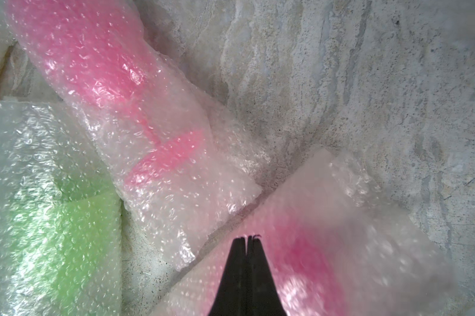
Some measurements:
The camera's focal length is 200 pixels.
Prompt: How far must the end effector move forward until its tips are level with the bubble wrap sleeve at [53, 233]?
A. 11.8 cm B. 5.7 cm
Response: B. 5.7 cm

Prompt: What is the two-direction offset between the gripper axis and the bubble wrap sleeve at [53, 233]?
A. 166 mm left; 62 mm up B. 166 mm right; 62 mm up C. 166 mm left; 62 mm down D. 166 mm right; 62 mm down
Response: C. 166 mm left; 62 mm down

